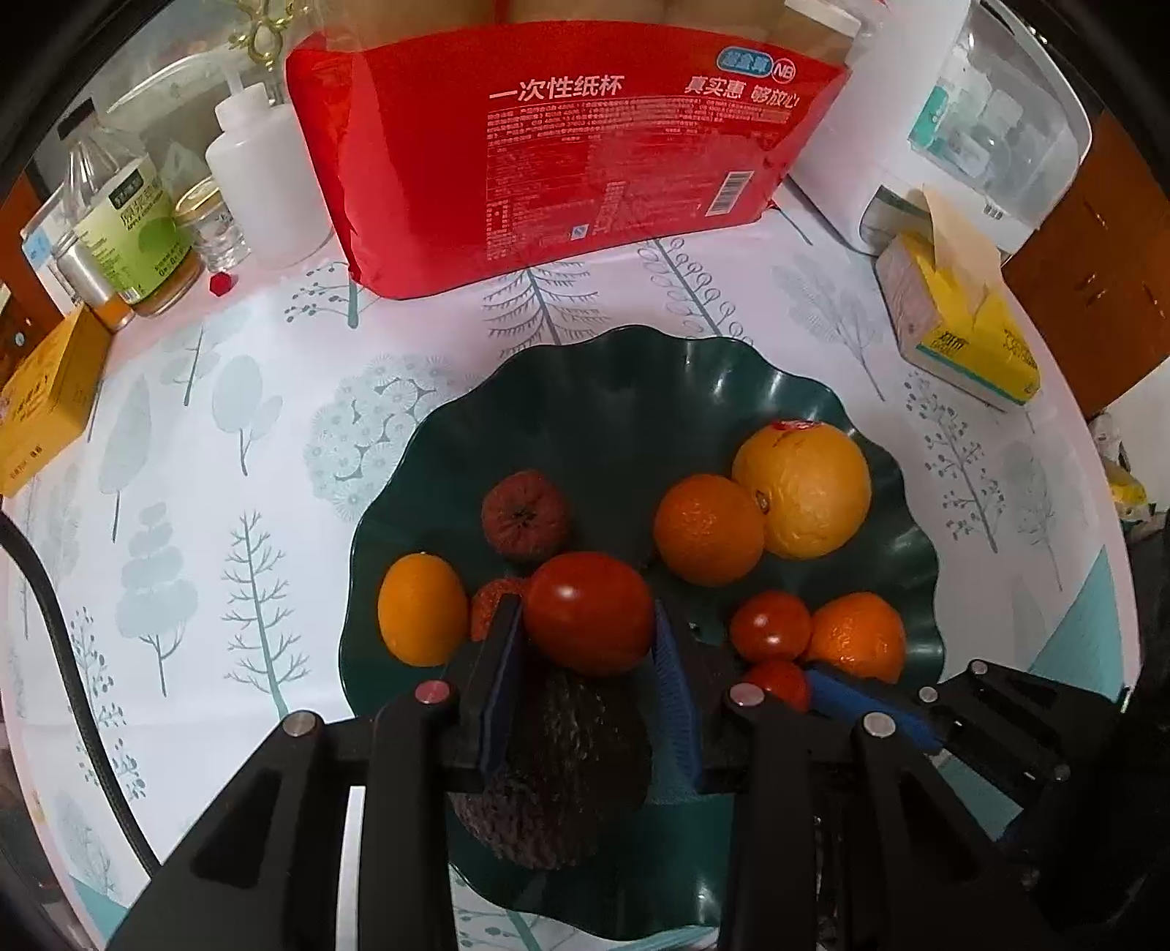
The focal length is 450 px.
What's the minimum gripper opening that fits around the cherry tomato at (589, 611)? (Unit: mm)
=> 34 mm
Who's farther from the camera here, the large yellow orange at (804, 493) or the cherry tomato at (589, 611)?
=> the large yellow orange
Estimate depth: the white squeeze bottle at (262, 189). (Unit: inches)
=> 6.4 in
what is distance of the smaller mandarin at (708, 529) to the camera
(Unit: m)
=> 0.139 m
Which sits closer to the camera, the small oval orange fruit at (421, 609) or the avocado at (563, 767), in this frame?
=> the avocado
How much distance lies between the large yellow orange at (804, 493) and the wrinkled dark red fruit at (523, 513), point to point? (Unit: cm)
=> 9.6 cm
